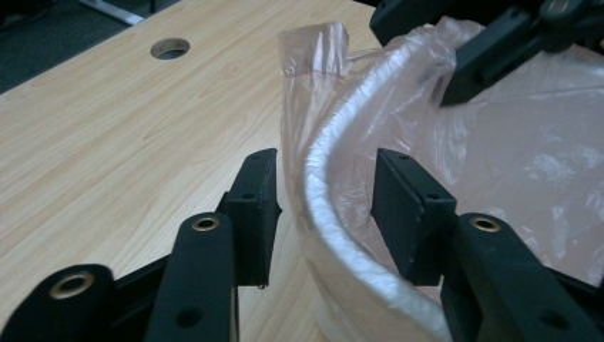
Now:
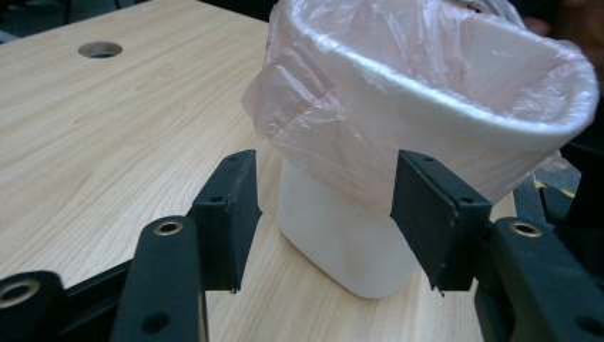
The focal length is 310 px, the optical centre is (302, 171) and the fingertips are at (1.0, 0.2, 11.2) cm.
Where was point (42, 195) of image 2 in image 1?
[115, 222]
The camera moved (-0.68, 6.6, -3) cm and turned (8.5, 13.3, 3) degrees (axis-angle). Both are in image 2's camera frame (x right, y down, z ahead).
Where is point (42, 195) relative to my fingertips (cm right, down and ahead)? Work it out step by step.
Same point in image 1: (115, 222)
Lens distortion: small
Corrected for the turn = (115, 222) rotated by (-8.5, -13.3, -3) degrees = (-9, 301)
Parallax in y = 301 - 195 = 106 px
Pixels from centre = 301 - 171 = 130 px
Depth = (focal length * move down - pixels from centre * move ahead) / parallax = (310 * 6.6 - 130 * (-3)) / 106 = (2046 - (-390)) / 106 = 2436 / 106 = 23.0 cm
Right of the camera: about -19.5 cm
Down from the camera: about 1.8 cm
Offset = (right, down, depth) - fingertips = (-19.5, 1.8, 23.0) - (1.0, 0.2, 11.2) = (-20.5, 1.6, 11.8) cm
Would closing now pinch that exact spot? no
